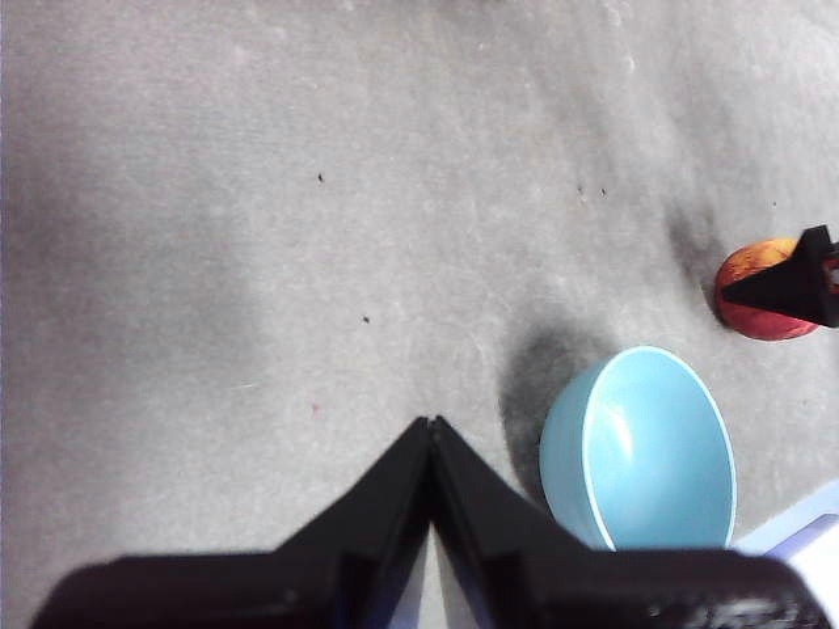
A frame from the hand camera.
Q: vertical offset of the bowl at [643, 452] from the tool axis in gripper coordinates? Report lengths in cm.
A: You'd move 13.5 cm down.
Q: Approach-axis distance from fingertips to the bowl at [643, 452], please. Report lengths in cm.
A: Approx. 20.6 cm.
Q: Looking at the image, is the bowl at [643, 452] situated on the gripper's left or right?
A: Going by the photo, right.
